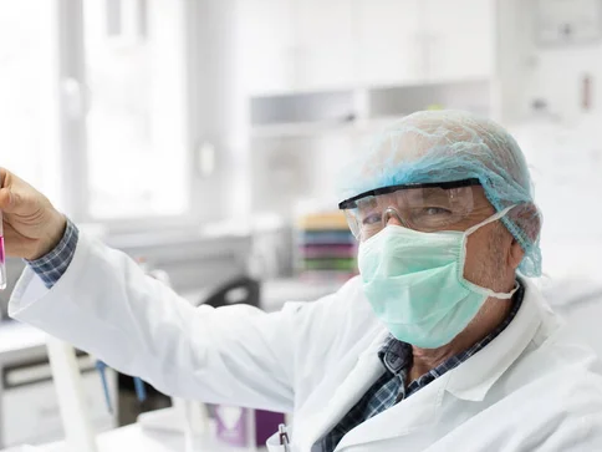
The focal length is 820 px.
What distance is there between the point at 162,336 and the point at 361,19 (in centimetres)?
267

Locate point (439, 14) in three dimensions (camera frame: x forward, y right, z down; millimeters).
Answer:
(3588, 606, -924)

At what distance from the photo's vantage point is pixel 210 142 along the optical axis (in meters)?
4.32

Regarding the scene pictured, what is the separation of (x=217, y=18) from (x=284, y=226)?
44.9 inches

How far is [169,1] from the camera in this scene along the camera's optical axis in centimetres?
420

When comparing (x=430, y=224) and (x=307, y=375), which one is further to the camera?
(x=307, y=375)

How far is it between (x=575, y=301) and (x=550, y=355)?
212 cm

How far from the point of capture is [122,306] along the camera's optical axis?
140 cm

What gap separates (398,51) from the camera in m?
3.71

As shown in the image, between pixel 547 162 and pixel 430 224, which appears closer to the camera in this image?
pixel 430 224

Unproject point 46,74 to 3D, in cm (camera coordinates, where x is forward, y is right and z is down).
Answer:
(354, -110, -66)

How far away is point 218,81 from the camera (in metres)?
4.28

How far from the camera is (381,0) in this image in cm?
374

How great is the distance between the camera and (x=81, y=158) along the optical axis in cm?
365

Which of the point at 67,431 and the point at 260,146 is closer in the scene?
the point at 67,431

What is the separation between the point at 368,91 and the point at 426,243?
2720mm

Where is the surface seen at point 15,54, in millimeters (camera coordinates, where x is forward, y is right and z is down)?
(3419, -1194, -718)

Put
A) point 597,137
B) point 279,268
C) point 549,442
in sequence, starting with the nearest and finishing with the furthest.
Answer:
point 549,442 < point 597,137 < point 279,268

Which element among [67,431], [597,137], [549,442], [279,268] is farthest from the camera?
[279,268]

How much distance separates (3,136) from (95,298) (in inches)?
87.0

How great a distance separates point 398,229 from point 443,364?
8.5 inches

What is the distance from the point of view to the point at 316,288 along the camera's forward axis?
370 cm

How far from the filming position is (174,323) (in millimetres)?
1456
